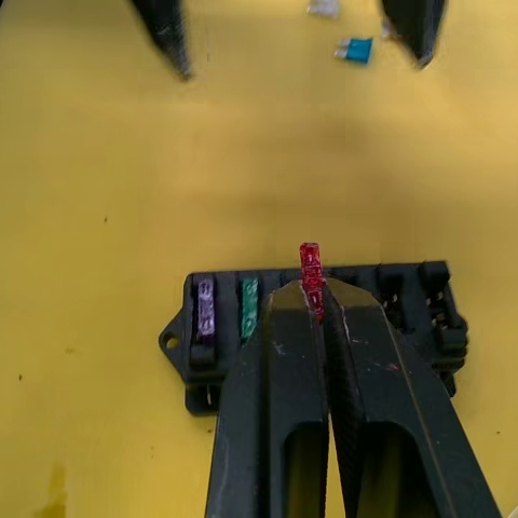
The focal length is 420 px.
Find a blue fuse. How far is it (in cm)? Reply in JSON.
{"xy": [354, 49], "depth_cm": 22.9}
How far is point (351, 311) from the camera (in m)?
0.075
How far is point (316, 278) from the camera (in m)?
0.098
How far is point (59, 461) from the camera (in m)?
0.140
